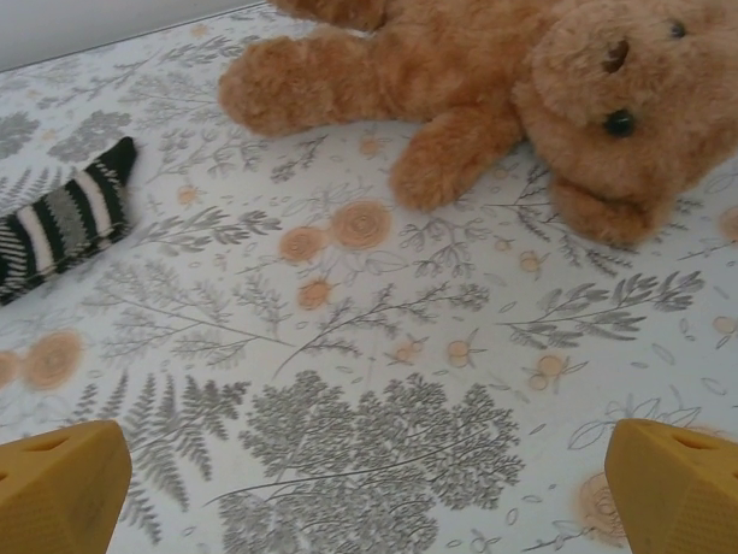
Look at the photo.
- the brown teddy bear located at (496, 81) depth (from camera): 0.270 m
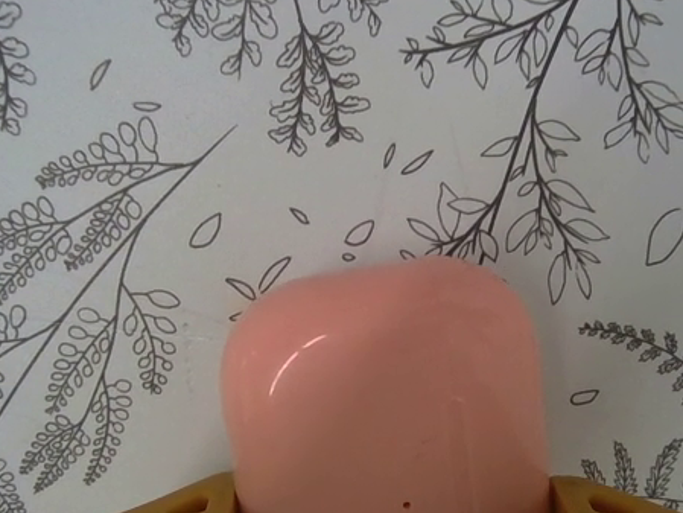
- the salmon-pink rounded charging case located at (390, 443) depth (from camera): 0.076 m
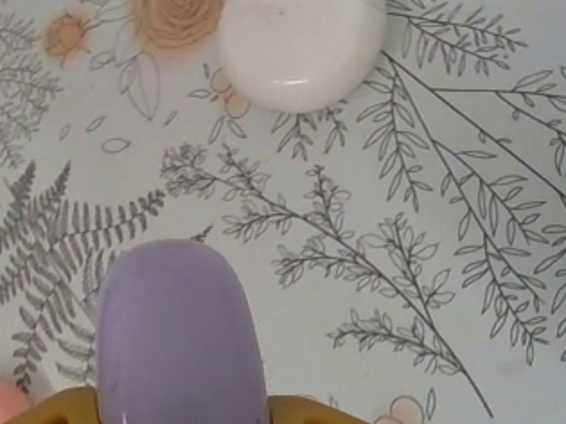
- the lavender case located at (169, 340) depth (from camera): 0.081 m
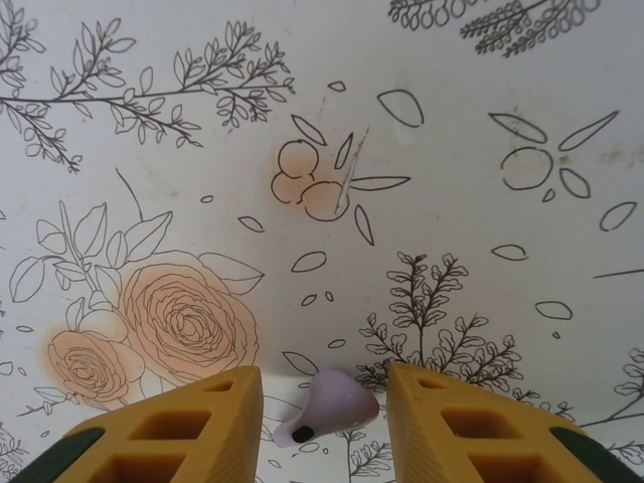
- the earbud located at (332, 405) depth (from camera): 0.089 m
